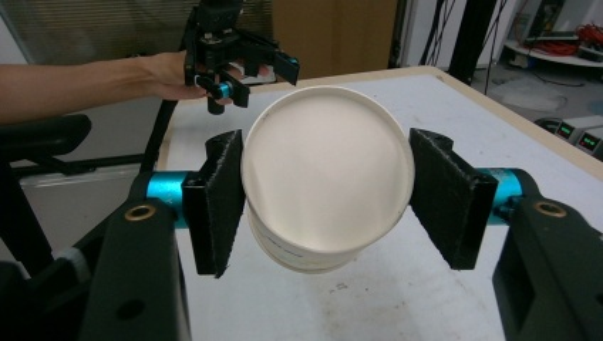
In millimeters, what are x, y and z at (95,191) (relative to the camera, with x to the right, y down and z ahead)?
(-873, 90, 1307)

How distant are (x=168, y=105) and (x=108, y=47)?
5.690 ft

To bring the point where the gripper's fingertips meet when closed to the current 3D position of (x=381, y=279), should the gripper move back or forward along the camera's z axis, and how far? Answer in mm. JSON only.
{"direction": "forward", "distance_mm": 155}

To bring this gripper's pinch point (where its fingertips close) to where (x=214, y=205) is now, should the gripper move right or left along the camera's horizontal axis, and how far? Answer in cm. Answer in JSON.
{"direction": "left", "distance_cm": 3.1}

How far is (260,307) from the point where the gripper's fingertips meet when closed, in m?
0.179

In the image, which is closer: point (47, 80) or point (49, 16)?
point (47, 80)

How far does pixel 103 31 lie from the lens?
1738mm

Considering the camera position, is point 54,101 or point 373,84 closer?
point 54,101

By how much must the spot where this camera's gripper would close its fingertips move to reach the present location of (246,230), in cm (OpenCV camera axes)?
(-6.4, 5.6, 20.4)

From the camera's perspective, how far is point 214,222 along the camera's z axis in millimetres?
78

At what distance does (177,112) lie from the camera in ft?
1.714

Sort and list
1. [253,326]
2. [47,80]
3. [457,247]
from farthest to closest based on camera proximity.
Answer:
[47,80] > [253,326] > [457,247]

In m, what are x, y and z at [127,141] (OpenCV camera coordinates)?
(-0.864, -0.143, 1.531)

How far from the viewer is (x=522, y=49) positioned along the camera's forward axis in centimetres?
230.3

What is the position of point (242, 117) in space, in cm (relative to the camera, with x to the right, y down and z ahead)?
(-9.5, -8.6, 50.4)

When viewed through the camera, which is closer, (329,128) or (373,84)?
(329,128)

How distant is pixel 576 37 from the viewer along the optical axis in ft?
7.046

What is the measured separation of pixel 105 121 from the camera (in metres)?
1.706

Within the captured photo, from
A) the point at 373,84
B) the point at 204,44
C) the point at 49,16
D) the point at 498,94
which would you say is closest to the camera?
the point at 204,44

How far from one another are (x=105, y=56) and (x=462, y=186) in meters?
2.216

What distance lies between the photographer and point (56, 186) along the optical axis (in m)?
1.341

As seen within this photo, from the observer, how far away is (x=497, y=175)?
80 millimetres

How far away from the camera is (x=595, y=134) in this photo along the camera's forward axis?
1.368m

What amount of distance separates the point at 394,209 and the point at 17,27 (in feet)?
7.490

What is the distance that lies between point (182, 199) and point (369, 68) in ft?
6.577

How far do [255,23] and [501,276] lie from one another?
1901mm

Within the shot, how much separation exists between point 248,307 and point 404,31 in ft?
6.535
